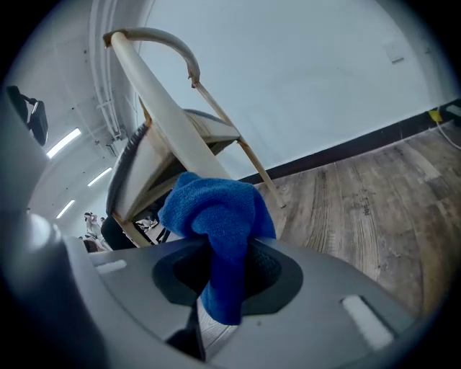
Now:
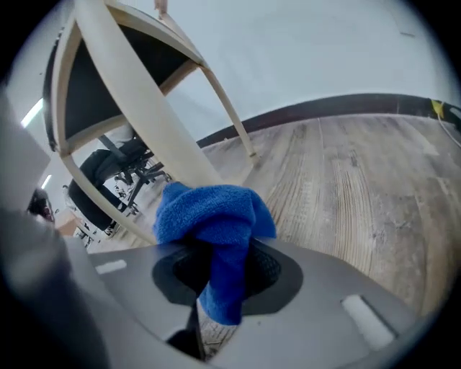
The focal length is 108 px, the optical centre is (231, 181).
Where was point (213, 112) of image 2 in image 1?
[239, 162]
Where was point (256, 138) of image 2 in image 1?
[283, 187]
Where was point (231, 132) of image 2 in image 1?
[257, 179]
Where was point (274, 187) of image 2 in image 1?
[307, 240]
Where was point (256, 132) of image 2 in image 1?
[281, 180]
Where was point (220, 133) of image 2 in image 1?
[246, 179]
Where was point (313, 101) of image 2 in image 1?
[328, 149]
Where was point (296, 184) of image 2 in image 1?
[324, 237]
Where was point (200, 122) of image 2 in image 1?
[227, 170]
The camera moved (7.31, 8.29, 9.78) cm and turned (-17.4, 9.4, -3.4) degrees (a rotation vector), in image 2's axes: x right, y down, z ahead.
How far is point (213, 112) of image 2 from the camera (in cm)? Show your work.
Match in image 1: (239, 162)
Lens distortion: too large to triangulate
Estimated depth ≈ 69.7 cm
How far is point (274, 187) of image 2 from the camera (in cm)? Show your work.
Match in image 1: (307, 240)
Lens distortion: too large to triangulate
Estimated depth ≈ 24.2 cm
